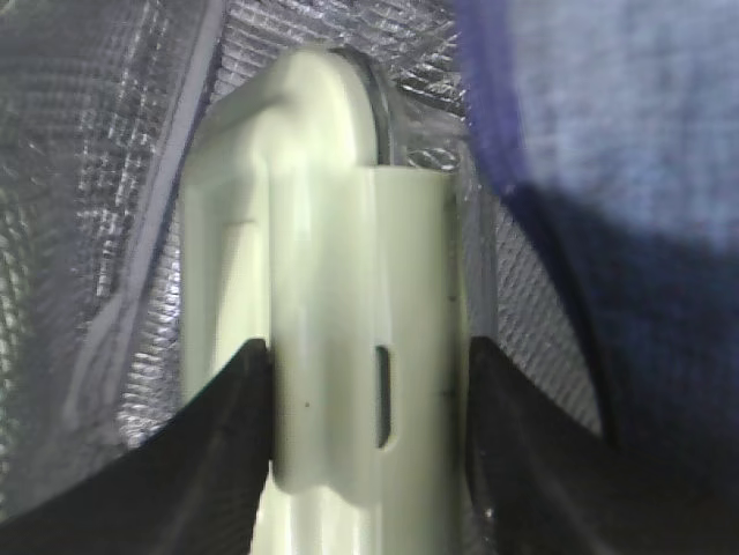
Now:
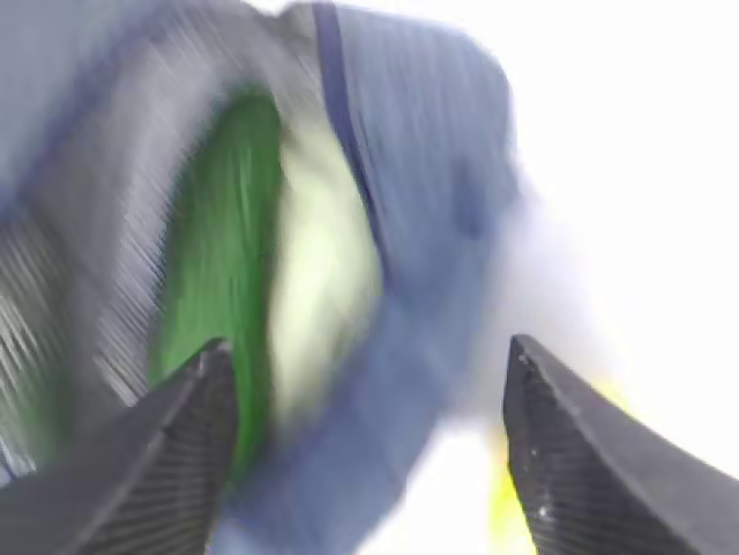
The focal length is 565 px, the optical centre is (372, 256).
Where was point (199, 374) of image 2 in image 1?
on the gripper
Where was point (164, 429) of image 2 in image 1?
on the gripper
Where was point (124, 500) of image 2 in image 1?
on the gripper
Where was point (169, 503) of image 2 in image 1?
on the gripper
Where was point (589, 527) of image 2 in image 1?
on the gripper
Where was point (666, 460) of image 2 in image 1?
on the gripper
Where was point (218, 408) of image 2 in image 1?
on the gripper
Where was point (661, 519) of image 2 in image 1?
on the gripper
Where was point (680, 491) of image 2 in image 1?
on the gripper
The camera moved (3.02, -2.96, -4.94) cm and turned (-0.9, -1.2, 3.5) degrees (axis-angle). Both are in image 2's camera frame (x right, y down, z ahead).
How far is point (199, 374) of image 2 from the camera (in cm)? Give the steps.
Same point in image 1: it moves with the camera, so can't triangulate
Estimated depth ≈ 9.9 cm
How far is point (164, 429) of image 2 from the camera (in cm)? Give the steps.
Same point in image 1: it moves with the camera, so can't triangulate
Estimated depth ≈ 8.3 cm
